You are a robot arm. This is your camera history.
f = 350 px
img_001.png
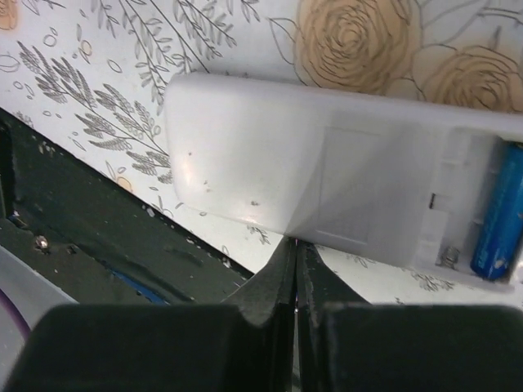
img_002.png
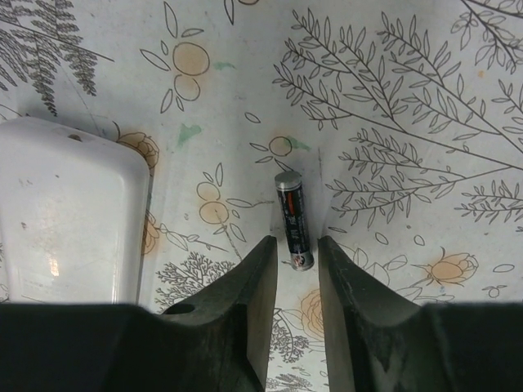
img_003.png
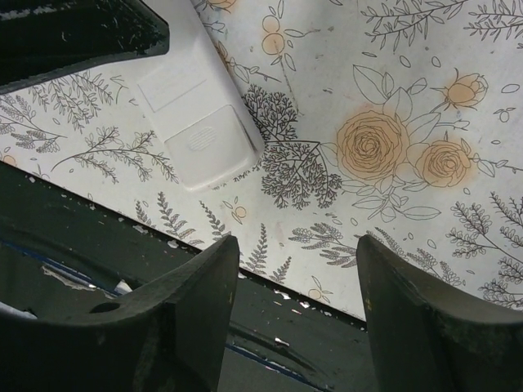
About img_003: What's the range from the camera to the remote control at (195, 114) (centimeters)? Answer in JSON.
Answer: {"estimate_cm": 19.6}
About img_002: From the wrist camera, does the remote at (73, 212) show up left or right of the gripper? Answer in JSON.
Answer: {"estimate": "left"}
